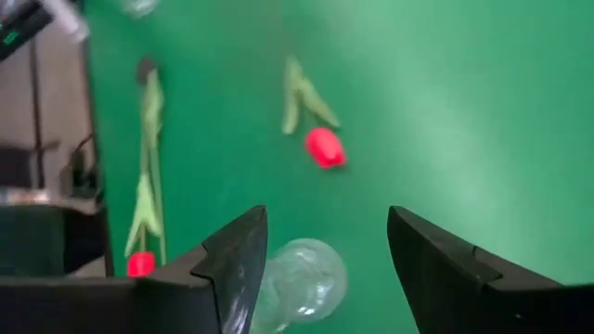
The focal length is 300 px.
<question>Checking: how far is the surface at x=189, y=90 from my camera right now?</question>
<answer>The surface at x=189, y=90 sits about 454 millimetres away.</answer>
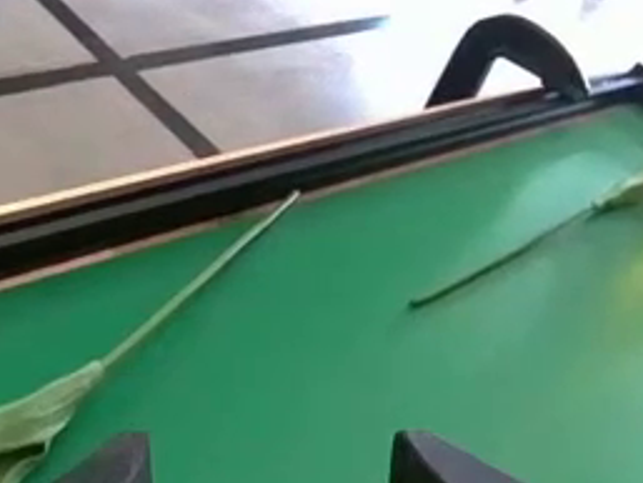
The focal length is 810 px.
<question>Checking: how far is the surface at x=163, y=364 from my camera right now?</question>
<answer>The surface at x=163, y=364 sits about 330 millimetres away.</answer>
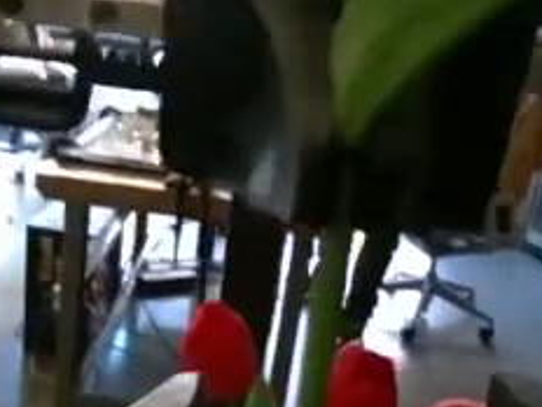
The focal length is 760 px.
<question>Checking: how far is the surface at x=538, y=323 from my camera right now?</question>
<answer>The surface at x=538, y=323 sits about 3778 millimetres away.</answer>
